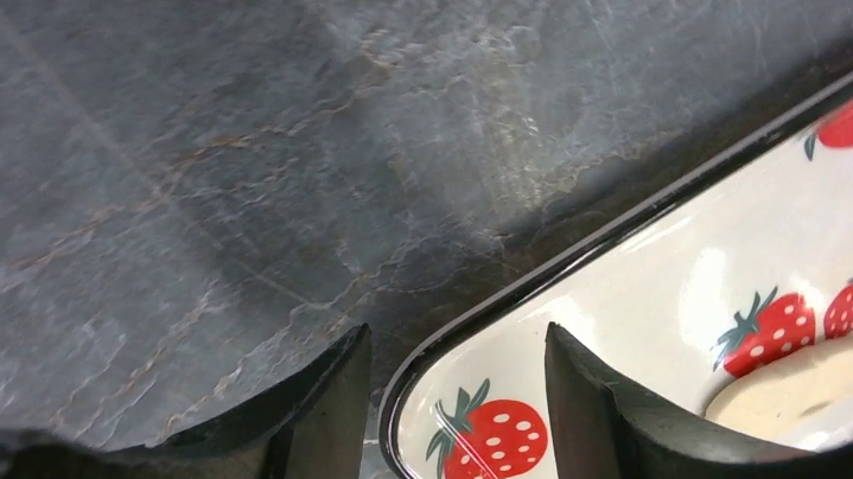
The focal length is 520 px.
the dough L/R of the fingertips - right
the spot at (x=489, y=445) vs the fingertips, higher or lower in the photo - lower
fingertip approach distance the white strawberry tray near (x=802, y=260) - 2 inches
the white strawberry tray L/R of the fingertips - right
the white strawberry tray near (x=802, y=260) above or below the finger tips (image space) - above
